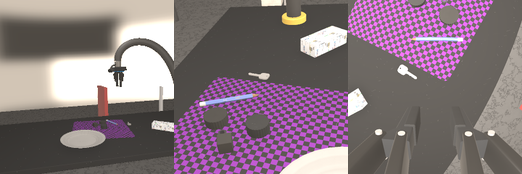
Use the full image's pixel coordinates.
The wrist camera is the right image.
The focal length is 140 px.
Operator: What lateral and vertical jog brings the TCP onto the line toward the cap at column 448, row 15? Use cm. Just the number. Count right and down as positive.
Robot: [+3.3, -14.5]
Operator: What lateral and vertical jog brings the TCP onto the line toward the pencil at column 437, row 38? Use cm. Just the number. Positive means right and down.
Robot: [+0.6, -8.3]
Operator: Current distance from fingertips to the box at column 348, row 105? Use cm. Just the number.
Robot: 36.8
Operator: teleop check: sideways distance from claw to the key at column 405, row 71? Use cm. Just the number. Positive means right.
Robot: -8.3
